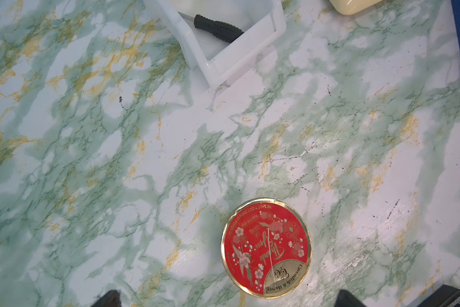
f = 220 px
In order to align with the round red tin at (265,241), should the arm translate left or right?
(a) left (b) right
(b)
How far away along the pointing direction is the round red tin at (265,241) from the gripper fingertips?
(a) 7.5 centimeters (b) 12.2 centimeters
(b)
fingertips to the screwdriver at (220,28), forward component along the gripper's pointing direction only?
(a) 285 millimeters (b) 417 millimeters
(a)
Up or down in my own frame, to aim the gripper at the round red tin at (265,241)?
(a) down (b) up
(a)
